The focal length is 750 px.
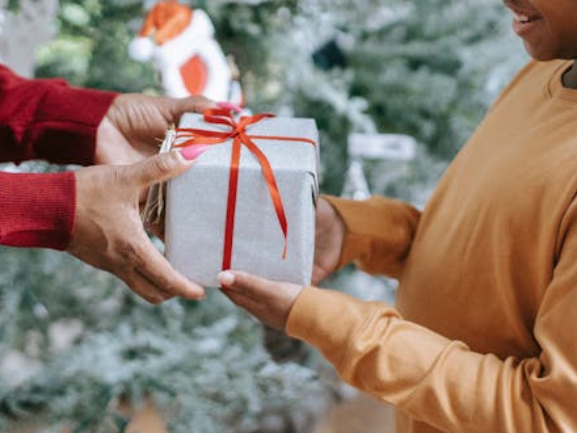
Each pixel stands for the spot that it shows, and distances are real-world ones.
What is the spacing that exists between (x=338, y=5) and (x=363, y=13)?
4.0 inches

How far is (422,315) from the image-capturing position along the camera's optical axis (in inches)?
33.8

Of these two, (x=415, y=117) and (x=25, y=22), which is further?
(x=415, y=117)

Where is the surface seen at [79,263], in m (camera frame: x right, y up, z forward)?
(-0.41, -0.09, 1.49)

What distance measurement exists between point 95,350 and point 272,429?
603mm

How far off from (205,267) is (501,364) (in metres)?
0.32

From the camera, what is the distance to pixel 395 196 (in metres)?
1.70

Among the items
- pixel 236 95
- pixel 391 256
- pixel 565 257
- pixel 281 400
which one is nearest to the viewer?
pixel 565 257

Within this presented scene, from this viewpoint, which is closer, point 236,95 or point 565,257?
point 565,257

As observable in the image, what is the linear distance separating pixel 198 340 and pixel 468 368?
80 cm

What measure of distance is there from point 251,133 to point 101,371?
69cm

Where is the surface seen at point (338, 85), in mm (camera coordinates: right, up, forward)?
(101, 262, 1499)

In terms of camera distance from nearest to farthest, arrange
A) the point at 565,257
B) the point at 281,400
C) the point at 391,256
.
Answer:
the point at 565,257
the point at 391,256
the point at 281,400

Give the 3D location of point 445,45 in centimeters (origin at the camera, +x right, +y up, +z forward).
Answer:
(32, 35, 154)

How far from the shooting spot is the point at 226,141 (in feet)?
2.66

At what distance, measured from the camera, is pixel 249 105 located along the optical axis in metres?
1.48

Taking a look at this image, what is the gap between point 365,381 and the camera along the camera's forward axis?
0.76 metres

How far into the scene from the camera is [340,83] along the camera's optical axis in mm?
1496

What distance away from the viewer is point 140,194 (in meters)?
0.84

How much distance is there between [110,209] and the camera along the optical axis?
29.4 inches

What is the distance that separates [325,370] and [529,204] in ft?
3.85

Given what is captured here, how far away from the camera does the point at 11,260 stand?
4.84 ft

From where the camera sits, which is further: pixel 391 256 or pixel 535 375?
pixel 391 256
